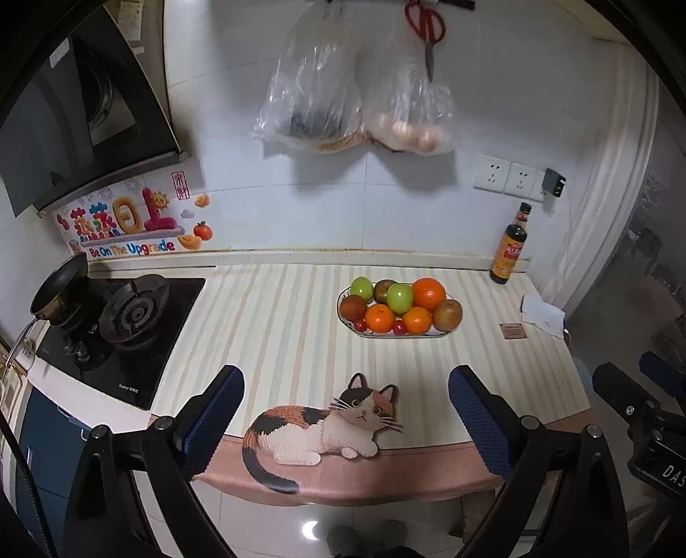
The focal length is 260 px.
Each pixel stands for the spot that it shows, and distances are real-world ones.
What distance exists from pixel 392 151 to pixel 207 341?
1.849 feet

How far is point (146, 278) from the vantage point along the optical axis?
595mm

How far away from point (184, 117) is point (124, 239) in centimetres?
48.5

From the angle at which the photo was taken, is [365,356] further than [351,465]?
Yes

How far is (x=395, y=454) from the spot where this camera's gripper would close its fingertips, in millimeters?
341

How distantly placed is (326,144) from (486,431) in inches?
19.60

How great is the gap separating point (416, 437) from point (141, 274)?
898 millimetres

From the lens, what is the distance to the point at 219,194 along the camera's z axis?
1.850ft

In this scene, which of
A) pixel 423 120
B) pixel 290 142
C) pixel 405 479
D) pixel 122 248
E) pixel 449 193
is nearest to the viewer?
pixel 405 479

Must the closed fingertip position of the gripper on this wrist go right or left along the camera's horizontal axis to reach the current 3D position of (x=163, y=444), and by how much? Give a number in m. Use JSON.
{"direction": "left", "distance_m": 0.055}

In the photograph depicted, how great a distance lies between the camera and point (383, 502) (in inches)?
13.06

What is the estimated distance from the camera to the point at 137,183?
50.7 cm

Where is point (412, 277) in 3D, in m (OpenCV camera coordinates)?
(0.177, -0.039, 0.680)

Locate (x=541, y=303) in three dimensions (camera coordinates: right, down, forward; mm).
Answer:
(539, 32, 578)

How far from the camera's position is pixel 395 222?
24.74 inches

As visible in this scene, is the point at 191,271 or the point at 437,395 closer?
the point at 437,395

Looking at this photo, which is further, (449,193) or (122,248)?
(122,248)

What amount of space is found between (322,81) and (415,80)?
6.04 inches

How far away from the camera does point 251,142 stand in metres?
0.477

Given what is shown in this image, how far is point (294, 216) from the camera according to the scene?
2.022 feet

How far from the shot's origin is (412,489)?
1.054 feet

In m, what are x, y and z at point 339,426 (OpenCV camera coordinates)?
(-0.010, 0.229, 0.405)

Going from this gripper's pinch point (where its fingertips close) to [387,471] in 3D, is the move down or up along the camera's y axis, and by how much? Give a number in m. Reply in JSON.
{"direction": "down", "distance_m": 0.252}

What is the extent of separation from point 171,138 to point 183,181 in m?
0.168

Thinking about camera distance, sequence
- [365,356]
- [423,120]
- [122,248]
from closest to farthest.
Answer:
[423,120]
[365,356]
[122,248]

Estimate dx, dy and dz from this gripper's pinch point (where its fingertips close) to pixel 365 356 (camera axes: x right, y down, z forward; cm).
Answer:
(4.0, 9.4, 37.7)

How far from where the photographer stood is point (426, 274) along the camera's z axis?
0.690m
